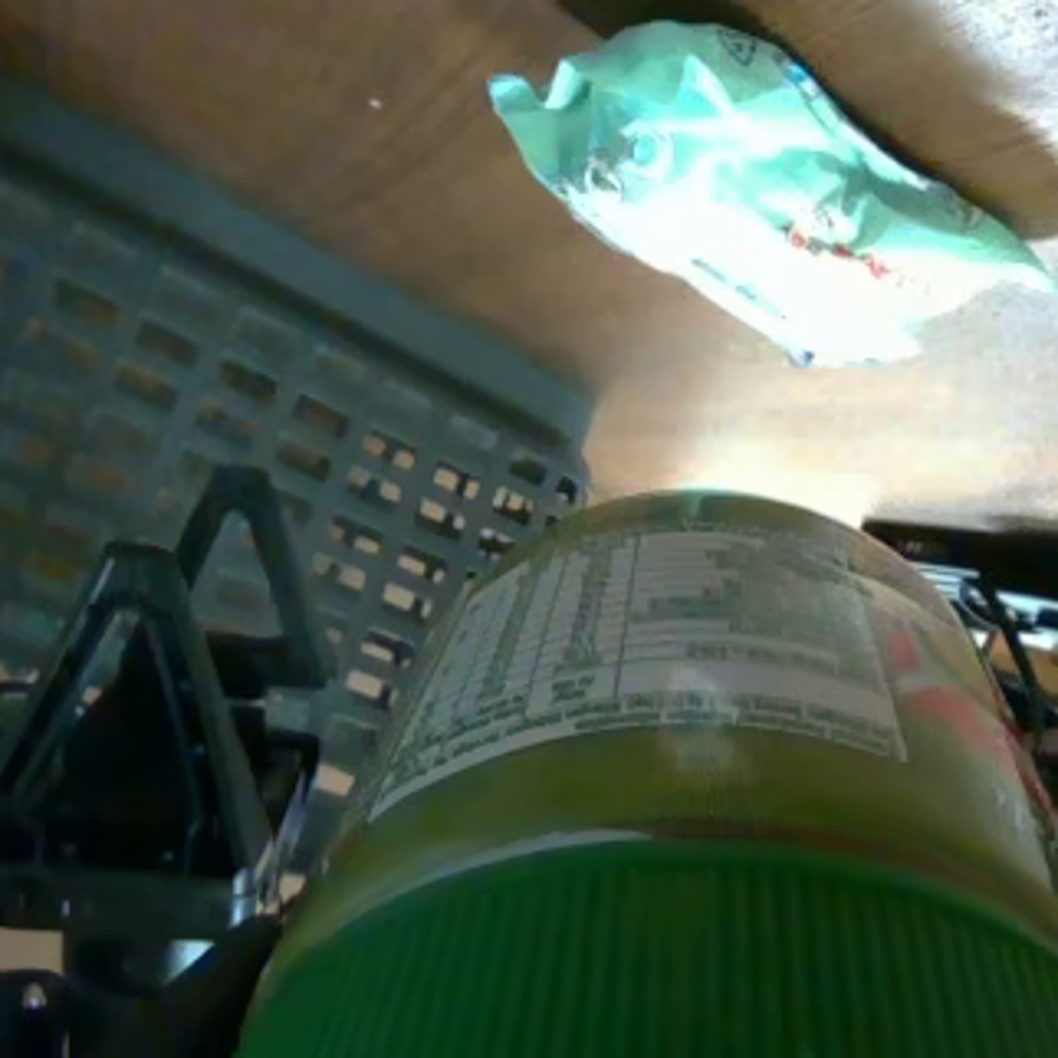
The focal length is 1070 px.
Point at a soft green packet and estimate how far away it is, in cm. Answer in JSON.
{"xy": [688, 136], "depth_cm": 21.8}
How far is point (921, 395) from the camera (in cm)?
40.0
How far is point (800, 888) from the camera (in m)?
0.065
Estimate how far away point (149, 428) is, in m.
0.470
